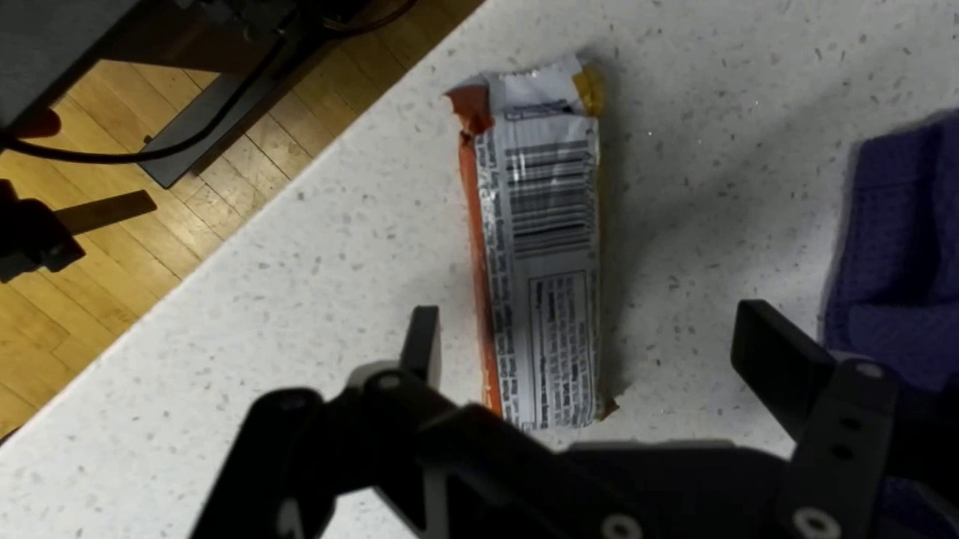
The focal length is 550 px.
How long do you think the bar at (x=546, y=261) is? -> 11.3 cm.
the bar at (x=546, y=261) broader than 2 cm
Yes or no? -> Yes.
In this picture, how far from the camera is the bar at (x=546, y=261)? -> 15.9 cm.
